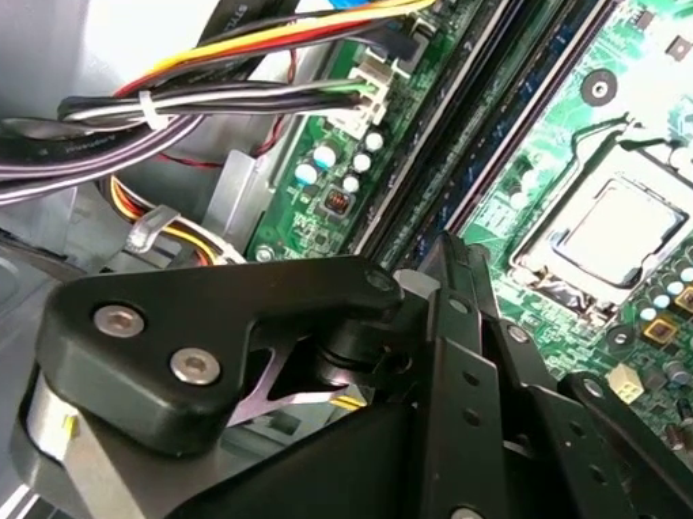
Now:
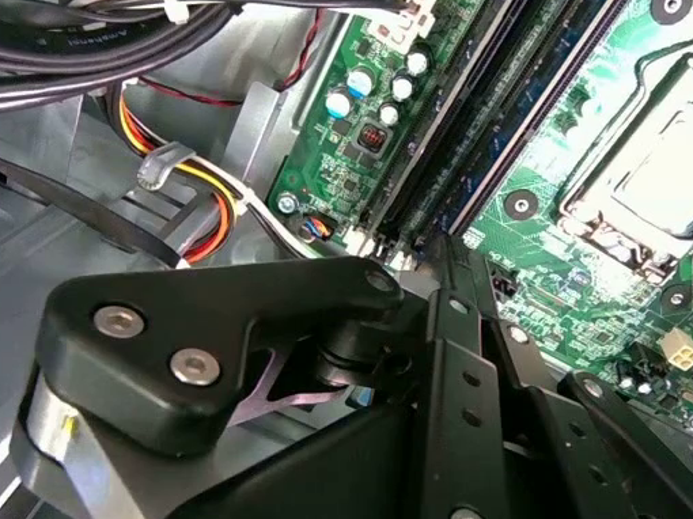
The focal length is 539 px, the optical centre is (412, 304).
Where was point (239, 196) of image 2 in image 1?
[220, 252]
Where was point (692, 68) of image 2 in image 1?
[620, 143]
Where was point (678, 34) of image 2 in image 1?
[607, 114]
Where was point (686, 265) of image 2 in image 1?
[627, 309]
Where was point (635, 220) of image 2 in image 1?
[577, 272]
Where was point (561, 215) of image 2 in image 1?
[511, 266]
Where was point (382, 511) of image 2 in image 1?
on the gripper
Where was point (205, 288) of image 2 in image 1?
on the gripper
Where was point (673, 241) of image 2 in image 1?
[612, 289]
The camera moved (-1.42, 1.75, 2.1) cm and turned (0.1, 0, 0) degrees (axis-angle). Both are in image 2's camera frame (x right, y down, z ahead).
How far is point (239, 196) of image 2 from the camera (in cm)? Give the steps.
Match in image 1: (220, 252)
Lens distortion: small
With the camera's turn undone = (220, 252) rotated by (-0.1, 0, 0) degrees = (220, 253)
Disparity in y = 253 − 196 = 57 px
Pixels from centre = 253 − 304 = -51 px
Depth = (focal length × move down − pixels from centre × move ahead) / disparity = (539 × 1.75 − (-51) × 2.1) / 57 = (943.25 − (-107.1)) / 57 = 1050.35 / 57 = 18.4 cm
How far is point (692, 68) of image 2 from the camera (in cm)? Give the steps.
Match in image 1: (620, 143)
Lens distortion: small
With the camera's turn undone = (620, 143) rotated by (-0.1, 0, 0) degrees = (620, 144)
Disparity in y = 144 − 68 = 76 px
Pixels from centre = 144 − 304 = -160 px
Depth = (focal length × move down − pixels from centre × move ahead) / disparity = (539 × 1.75 − (-160) × 2.1) / 76 = (943.25 − (-336)) / 76 = 1279.25 / 76 = 16.8 cm
